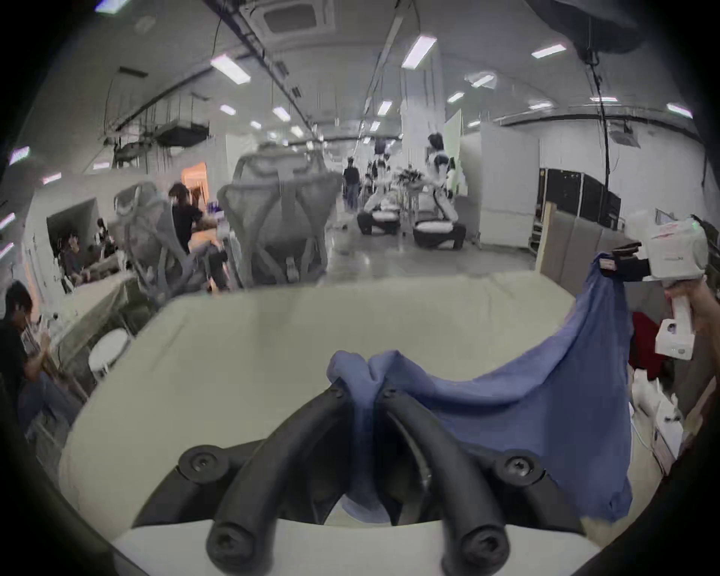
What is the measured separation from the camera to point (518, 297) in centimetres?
70.2

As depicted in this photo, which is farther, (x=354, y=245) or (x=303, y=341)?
(x=354, y=245)

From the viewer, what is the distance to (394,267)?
2210 millimetres

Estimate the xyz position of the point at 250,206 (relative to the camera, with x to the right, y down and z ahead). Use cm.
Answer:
(-40.8, -30.8, 68.8)

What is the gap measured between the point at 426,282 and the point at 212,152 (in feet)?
22.91

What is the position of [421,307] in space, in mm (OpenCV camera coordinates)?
(206, 63, 707)

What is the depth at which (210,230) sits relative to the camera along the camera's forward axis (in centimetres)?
132.2

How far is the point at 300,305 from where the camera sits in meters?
0.75

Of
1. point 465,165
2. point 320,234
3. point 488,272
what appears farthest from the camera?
point 465,165

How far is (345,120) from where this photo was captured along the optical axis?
223.22 inches

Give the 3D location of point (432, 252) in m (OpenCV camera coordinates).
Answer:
(0.899, -0.458, 2.570)

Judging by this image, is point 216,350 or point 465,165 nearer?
point 216,350

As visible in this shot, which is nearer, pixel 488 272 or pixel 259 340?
pixel 259 340

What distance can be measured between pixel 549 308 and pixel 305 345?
888 millimetres

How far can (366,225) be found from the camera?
3.34 meters

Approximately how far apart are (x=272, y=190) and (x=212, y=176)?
21.076 feet

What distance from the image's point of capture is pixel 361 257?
2511 mm

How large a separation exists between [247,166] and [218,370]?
68.1 centimetres

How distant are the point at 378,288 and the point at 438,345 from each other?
364mm

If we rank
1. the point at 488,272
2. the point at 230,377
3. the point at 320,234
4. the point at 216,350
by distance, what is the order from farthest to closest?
the point at 488,272 > the point at 320,234 > the point at 216,350 > the point at 230,377

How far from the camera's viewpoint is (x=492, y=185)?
228.8 cm

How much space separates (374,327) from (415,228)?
2347mm

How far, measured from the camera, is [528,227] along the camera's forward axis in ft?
8.03
